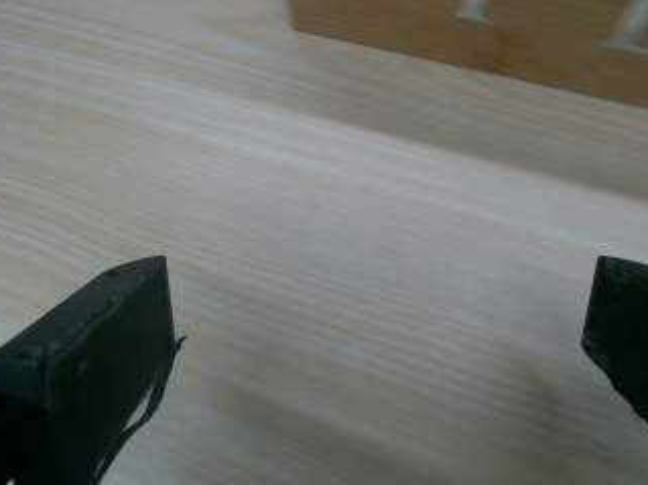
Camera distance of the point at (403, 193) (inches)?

Around 5.2 inches

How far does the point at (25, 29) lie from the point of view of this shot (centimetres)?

Around 17.9 centimetres

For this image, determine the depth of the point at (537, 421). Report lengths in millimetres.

Around 101 millimetres

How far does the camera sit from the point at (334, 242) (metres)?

Around 0.126 metres

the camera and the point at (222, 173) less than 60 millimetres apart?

Nope

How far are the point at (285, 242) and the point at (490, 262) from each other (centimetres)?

Around 5.7 centimetres

